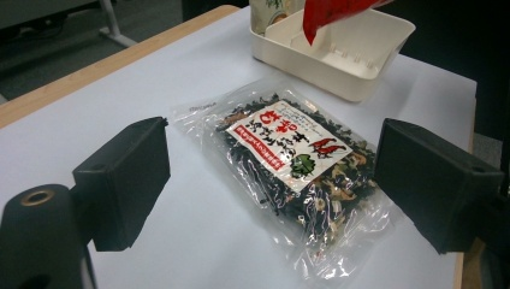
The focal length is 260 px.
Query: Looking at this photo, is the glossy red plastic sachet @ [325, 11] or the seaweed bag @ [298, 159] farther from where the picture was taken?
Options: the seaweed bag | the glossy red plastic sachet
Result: the seaweed bag
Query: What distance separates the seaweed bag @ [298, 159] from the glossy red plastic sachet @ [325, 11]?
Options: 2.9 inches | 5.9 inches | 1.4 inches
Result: 5.9 inches
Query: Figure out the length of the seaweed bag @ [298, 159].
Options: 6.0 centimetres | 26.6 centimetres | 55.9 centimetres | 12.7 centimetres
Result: 26.6 centimetres
